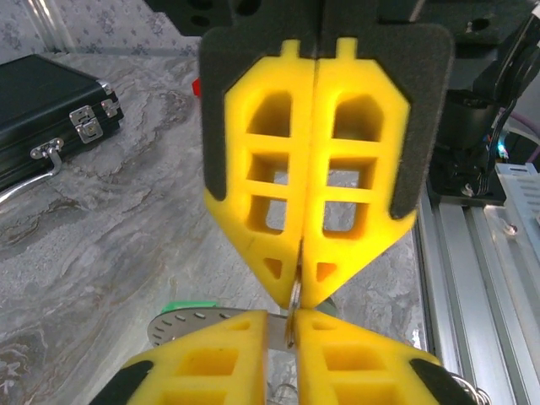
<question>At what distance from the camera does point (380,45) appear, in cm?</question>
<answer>~6.5 centimetres</answer>
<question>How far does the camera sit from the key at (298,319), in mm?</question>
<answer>~82 millimetres</answer>
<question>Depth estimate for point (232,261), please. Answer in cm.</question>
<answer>~28.9 centimetres</answer>
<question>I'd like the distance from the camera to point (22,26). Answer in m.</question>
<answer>~0.675 metres</answer>
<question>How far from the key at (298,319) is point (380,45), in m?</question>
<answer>~0.064 metres</answer>
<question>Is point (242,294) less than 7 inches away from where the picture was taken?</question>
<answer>no</answer>
